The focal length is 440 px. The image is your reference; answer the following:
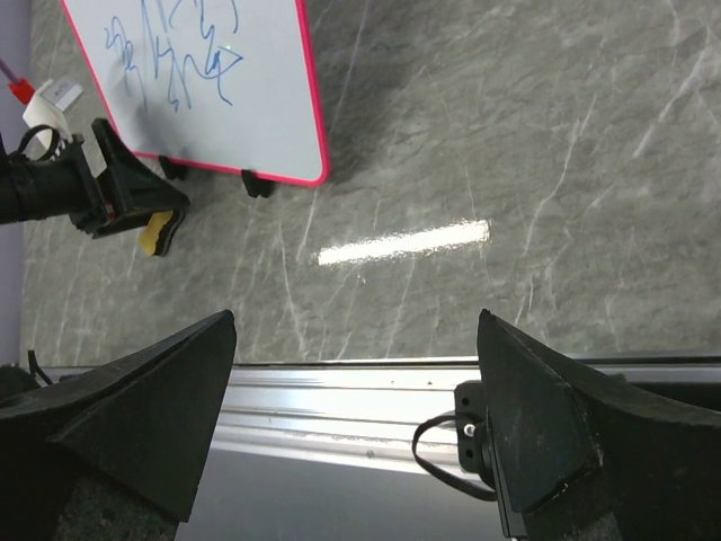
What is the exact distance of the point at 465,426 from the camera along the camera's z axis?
0.353 m

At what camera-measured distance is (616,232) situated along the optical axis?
0.319 meters

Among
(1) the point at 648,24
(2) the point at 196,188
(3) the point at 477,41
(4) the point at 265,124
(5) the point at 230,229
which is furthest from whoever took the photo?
(2) the point at 196,188

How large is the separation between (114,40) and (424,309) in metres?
0.440

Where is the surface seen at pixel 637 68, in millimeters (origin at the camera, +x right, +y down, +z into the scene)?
(196, -147, 321)

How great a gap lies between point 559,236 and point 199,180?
420 mm

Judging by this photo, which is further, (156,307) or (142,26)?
(156,307)

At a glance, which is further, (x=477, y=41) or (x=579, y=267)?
(x=477, y=41)

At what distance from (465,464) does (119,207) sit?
40.9cm

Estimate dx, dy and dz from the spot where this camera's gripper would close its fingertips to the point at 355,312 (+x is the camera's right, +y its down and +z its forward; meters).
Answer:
(-0.008, 0.024, 0.272)

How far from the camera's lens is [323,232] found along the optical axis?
17.61 inches

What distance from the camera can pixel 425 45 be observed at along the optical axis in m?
0.408

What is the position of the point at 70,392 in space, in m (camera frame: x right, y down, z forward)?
(-0.055, 0.023, 0.080)

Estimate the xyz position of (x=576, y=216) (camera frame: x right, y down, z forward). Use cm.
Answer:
(15.7, -3.9, 33.3)

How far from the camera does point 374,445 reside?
398mm

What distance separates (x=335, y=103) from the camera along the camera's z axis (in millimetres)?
453

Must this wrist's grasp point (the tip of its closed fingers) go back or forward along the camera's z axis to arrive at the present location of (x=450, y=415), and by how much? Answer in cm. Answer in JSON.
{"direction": "forward", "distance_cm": 20.4}

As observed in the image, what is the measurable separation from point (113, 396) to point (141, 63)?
0.501 m

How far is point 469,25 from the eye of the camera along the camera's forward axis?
1.274 feet

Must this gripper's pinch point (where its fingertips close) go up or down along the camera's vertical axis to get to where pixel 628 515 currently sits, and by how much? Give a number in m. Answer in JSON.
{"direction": "down", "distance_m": 0.018}

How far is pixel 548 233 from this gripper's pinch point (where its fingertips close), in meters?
0.245

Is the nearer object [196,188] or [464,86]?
[464,86]

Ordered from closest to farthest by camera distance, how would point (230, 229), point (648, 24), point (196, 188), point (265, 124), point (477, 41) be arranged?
point (648, 24) → point (477, 41) → point (265, 124) → point (230, 229) → point (196, 188)

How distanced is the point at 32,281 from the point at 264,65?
63.2 centimetres

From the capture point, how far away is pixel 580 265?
12.95 inches

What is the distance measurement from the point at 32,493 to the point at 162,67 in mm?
489

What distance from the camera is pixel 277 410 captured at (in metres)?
0.456
